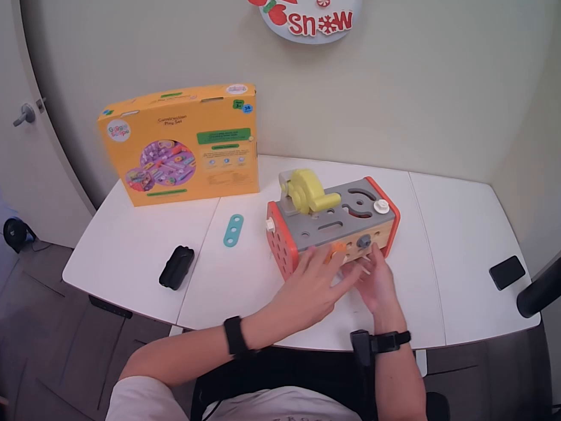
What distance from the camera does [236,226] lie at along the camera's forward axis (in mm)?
685

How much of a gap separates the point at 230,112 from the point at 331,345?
1.784 ft

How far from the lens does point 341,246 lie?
48.6 cm

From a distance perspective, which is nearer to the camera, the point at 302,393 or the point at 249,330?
the point at 249,330

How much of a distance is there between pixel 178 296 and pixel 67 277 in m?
0.364

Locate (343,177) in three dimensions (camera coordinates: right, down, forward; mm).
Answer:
(194, -101, 793)

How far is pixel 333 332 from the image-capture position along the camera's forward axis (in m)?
0.495

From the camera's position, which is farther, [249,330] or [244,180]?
[244,180]

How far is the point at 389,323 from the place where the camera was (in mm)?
411

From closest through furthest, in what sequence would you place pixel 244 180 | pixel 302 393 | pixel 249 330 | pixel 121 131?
pixel 249 330 → pixel 302 393 → pixel 121 131 → pixel 244 180

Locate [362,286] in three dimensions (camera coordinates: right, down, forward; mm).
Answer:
(166, 156, 505)

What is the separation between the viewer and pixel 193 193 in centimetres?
73.1

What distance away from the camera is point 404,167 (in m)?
0.813

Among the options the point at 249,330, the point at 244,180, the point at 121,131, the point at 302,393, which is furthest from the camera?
the point at 244,180

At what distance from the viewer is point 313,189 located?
373 millimetres

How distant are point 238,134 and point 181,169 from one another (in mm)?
182

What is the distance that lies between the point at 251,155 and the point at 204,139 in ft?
0.436

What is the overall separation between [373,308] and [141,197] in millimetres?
677

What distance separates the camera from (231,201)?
2.463 feet

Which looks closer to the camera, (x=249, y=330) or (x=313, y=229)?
(x=249, y=330)

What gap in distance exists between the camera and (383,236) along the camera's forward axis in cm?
54.3

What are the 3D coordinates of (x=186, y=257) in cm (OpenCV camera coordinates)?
(-22.6, 11.4, 60.1)

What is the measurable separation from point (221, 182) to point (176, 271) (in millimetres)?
276
